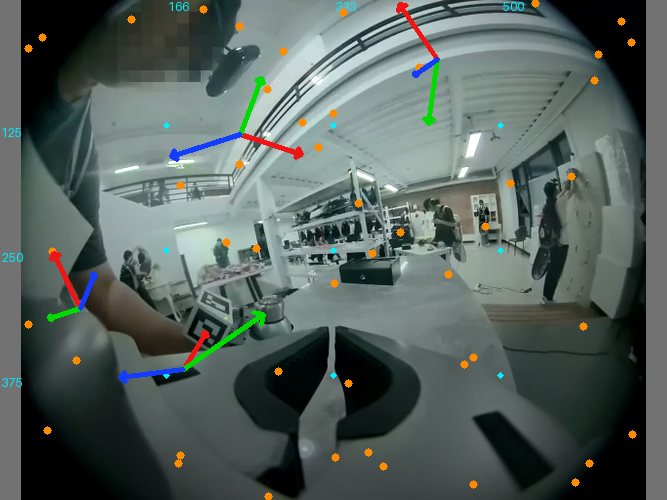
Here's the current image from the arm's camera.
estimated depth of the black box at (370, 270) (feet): 1.9
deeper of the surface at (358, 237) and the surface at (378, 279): surface at (358, 237)
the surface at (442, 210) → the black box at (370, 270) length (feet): 7.4
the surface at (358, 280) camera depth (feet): 2.1
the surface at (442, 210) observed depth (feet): 6.5
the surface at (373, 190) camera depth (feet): 6.5
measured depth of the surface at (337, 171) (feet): 12.2
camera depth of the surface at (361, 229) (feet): 7.8
